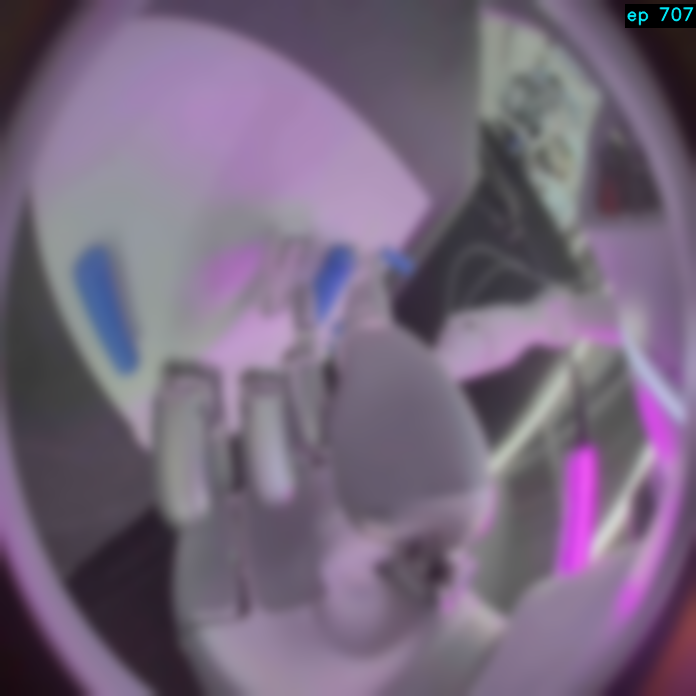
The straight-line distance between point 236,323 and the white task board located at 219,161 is 3.7in.
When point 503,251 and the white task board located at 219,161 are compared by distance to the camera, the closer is the white task board located at 219,161.
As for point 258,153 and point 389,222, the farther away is point 389,222.
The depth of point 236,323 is 5.2in.
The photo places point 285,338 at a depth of 8.7in.
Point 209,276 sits 3.4in from the camera.
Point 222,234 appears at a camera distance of 3.1in.
